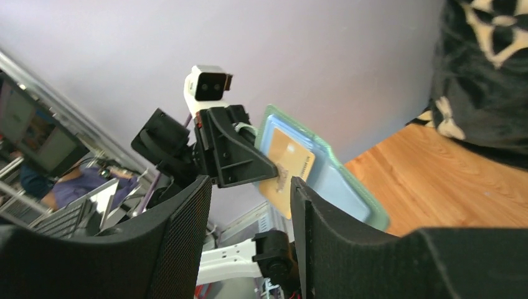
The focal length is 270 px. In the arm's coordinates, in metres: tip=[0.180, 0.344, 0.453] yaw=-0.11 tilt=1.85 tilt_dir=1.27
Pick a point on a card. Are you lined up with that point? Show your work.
Card: at (290, 156)
Going straight down, the gripper lands: below the image
Error right in the image: about 0.003 m
Error up in the image: about 0.099 m
Image right, in the arm's axes = (cos(yaw), sin(yaw)) = (cos(-0.11), sin(-0.11)) = (0.994, -0.110)
Image up, in the arm's axes = (-sin(yaw), cos(yaw)) = (0.110, 0.994)
Move = error right * image right + error up * image up = 0.003 * (0.994, -0.110) + 0.099 * (0.110, 0.994) = (0.014, 0.098) m
Target = tip + move = (0.180, 0.344) + (0.014, 0.098) = (0.194, 0.442) m
Length of the move = sqrt(0.014^2 + 0.098^2) = 0.099 m
Lined up (within 0.02 m)? 0.099 >= 0.02, so no
